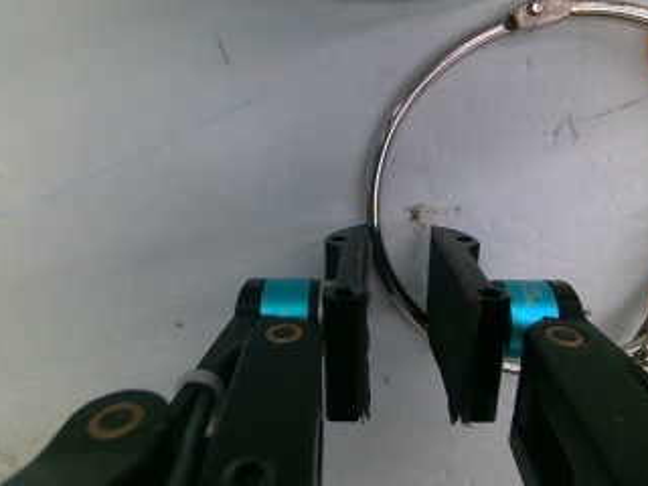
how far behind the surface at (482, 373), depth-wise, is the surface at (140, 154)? 1.4 inches
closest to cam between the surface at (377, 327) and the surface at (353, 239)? The surface at (353, 239)
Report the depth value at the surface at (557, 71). 3.8 inches
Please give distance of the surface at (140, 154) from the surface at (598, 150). 4.3 inches
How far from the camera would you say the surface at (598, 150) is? 4.0 inches
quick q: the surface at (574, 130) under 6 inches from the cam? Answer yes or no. Yes
